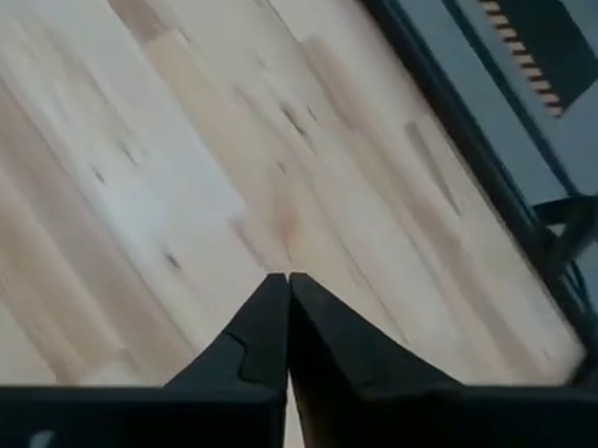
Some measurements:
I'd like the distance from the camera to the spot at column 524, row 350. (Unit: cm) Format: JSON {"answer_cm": 47.3}
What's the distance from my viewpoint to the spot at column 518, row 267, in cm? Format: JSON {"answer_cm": 49.2}
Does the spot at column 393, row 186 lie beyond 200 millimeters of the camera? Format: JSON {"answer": true}
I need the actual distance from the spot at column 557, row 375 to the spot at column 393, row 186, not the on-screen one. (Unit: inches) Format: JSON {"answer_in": 10.0}
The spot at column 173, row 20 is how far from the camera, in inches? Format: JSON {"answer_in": 14.1}
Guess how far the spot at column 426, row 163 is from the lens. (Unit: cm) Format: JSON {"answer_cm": 45.9}
